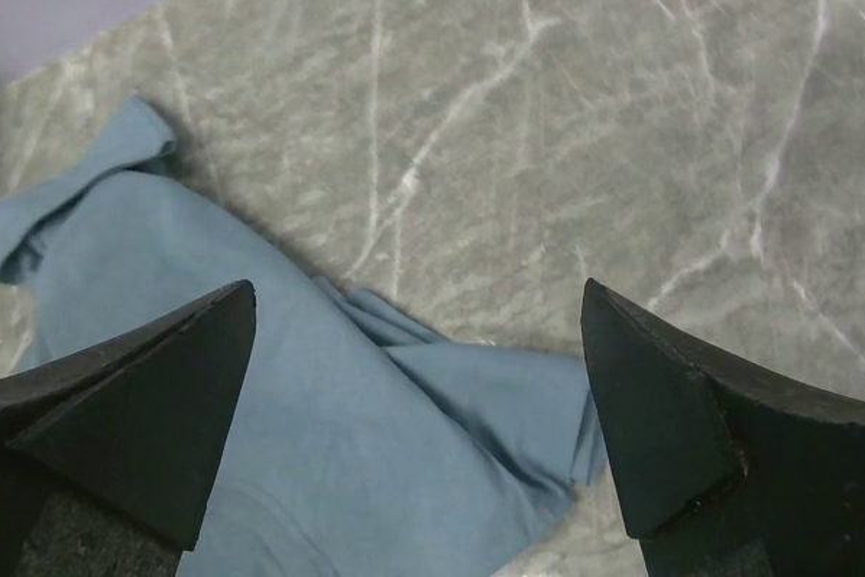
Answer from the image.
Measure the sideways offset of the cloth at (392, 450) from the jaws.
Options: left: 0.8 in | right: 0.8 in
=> left: 0.8 in
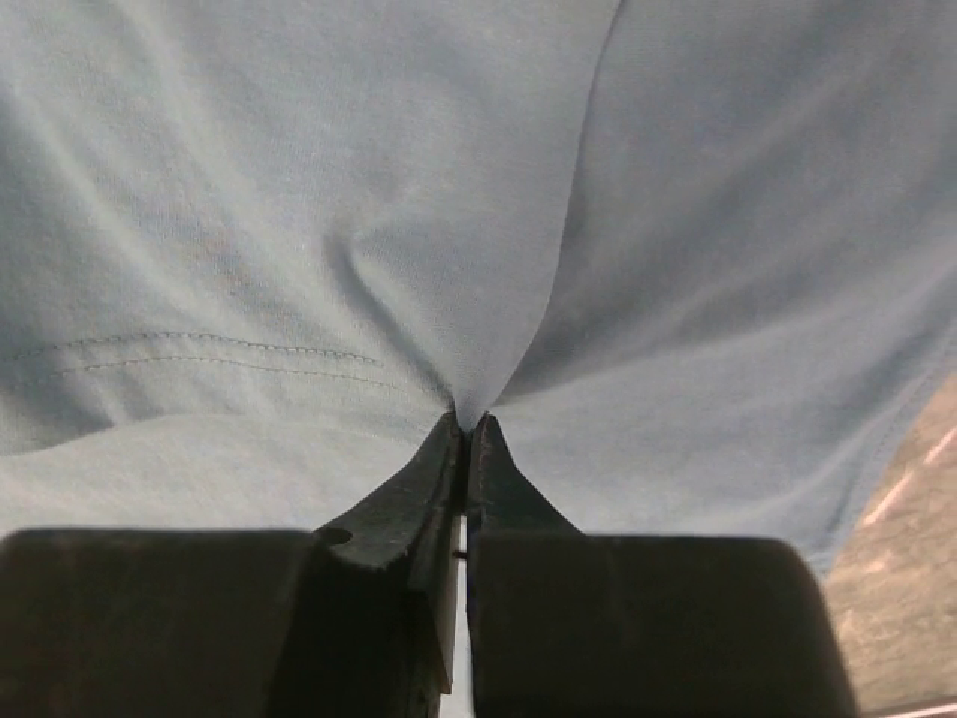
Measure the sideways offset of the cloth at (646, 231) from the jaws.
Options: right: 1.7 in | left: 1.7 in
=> right: 1.7 in
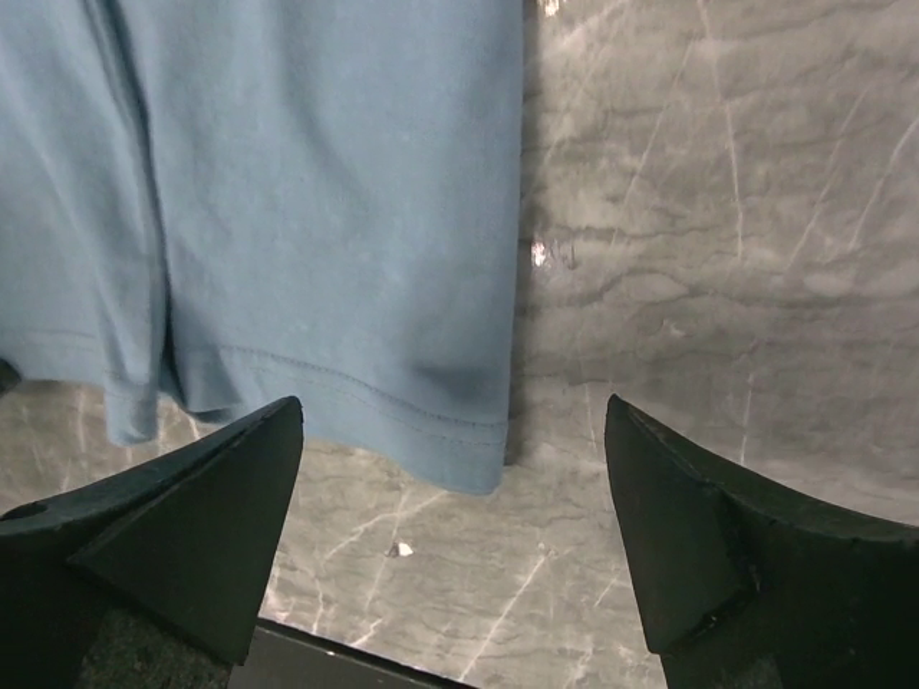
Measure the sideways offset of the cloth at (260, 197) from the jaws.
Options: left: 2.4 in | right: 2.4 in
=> left: 2.4 in
